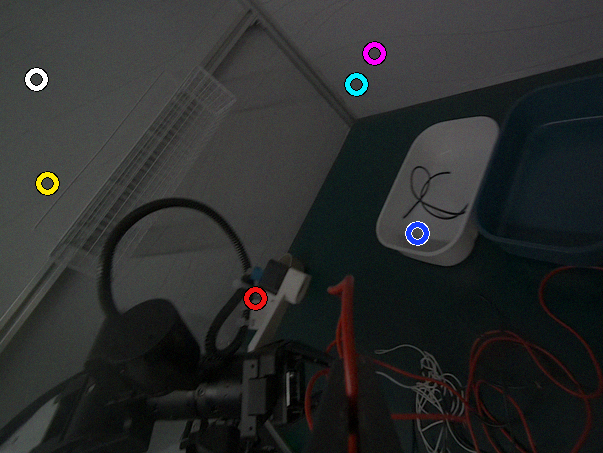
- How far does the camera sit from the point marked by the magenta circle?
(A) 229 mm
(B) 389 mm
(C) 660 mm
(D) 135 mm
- (C) 660 mm
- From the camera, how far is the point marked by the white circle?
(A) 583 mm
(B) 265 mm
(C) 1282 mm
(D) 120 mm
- (A) 583 mm
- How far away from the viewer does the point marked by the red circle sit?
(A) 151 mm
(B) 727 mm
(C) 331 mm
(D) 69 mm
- (C) 331 mm
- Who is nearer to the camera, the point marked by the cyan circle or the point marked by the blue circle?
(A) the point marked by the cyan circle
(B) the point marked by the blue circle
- (B) the point marked by the blue circle
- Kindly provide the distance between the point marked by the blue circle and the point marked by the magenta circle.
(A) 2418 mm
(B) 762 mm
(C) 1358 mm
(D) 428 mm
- (D) 428 mm
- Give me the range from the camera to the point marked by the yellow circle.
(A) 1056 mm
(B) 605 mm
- (B) 605 mm
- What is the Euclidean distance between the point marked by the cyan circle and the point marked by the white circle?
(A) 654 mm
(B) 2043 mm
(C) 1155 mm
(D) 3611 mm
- (A) 654 mm
